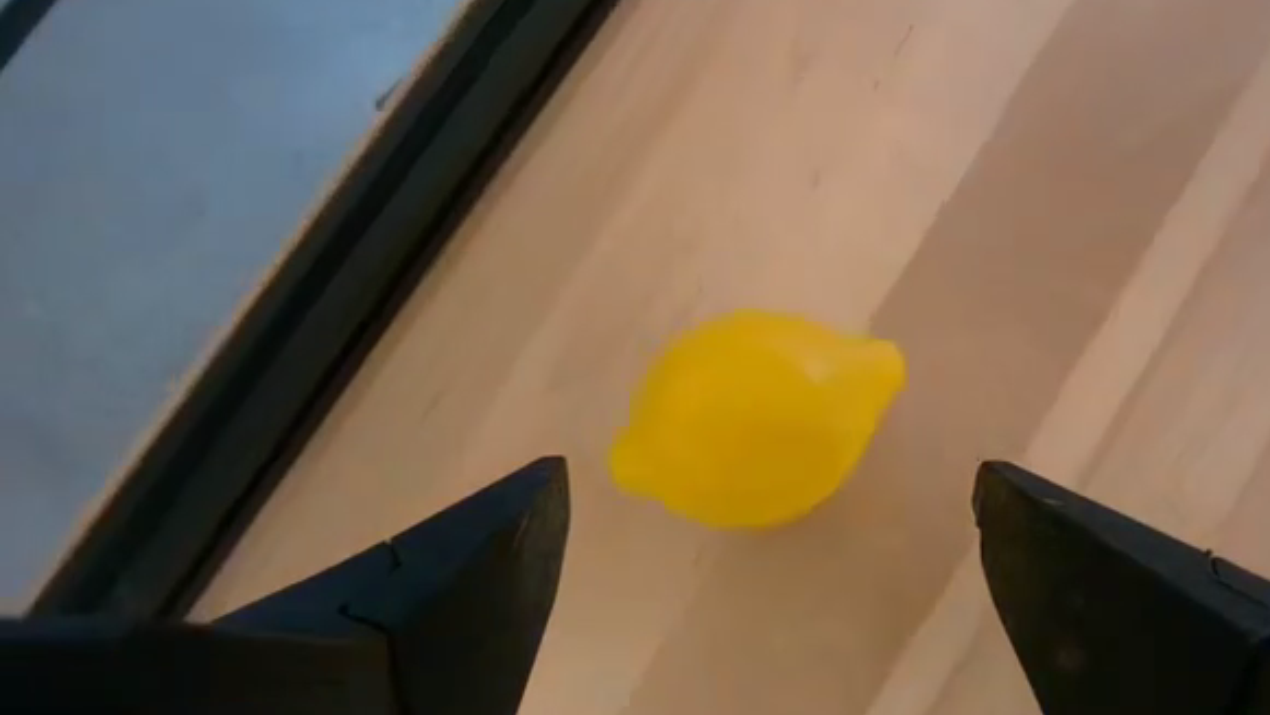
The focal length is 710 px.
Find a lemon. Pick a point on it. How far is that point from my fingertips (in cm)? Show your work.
Where the fingertips would meet: at (771, 496), depth ≈ 11.0 cm
Lemon: at (755, 416), depth ≈ 13.3 cm
Ahead = object depth - fingertip depth = 13.3 - 11.0 = 2.3 cm
Right of the fingertips ≈ -0.1 cm
Down from the fingertips ≈ -1.1 cm
Distance = sqrt(ahead^2 + right^2 + down^2) = sqrt(2.3^2 + (-0.1)^2 + (-1.1)^2) = 2.6 cm
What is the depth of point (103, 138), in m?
1.135
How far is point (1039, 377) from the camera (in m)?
0.169
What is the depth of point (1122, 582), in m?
0.073
